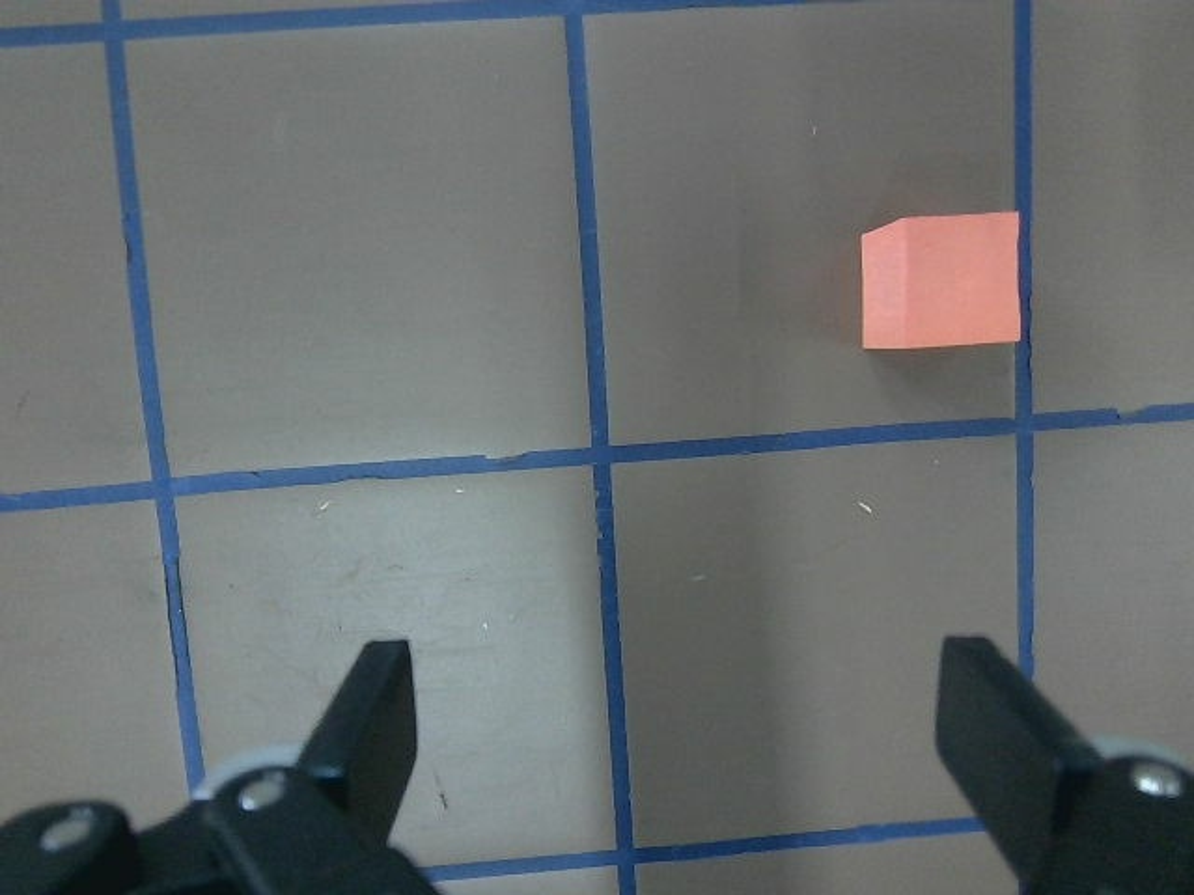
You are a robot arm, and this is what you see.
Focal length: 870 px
range to the orange block @ x=939, y=275	42cm
the orange block @ x=939, y=275 grip opening	8cm
